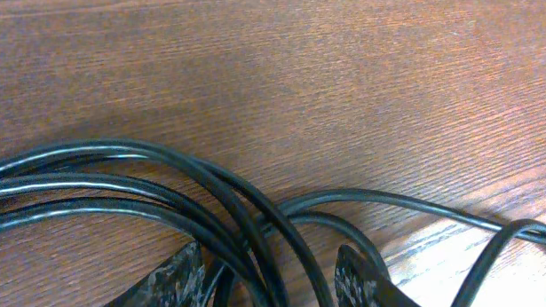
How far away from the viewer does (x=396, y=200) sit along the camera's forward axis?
0.475 ft

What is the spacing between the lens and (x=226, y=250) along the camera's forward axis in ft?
0.359

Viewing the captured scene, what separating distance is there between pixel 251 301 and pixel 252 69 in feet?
0.338

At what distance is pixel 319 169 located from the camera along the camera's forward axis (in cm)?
13.9

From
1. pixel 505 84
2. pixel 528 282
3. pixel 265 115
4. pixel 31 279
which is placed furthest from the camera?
pixel 505 84

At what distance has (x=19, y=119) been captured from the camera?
0.350ft

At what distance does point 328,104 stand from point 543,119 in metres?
0.169

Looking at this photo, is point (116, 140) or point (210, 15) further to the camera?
point (210, 15)

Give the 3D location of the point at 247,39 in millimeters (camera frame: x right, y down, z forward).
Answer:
(-13, -56, 142)

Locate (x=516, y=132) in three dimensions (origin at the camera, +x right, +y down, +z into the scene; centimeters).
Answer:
(16.0, -1.4, 18.7)

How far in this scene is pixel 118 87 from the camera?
119 mm

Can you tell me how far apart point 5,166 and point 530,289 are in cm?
26.1

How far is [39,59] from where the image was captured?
0.370 ft

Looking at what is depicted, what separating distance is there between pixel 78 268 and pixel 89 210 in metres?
0.021

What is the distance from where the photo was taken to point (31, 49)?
11.3cm

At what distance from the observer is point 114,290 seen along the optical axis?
0.342 ft

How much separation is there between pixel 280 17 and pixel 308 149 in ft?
0.233

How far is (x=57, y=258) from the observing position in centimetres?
10.1

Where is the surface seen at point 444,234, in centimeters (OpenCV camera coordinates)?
(9.2, 4.4, 15.3)

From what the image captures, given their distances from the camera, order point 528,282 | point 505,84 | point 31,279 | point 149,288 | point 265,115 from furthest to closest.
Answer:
1. point 505,84
2. point 528,282
3. point 265,115
4. point 31,279
5. point 149,288

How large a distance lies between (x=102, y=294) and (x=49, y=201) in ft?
0.125

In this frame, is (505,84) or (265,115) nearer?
(265,115)

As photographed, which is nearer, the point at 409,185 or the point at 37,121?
the point at 37,121
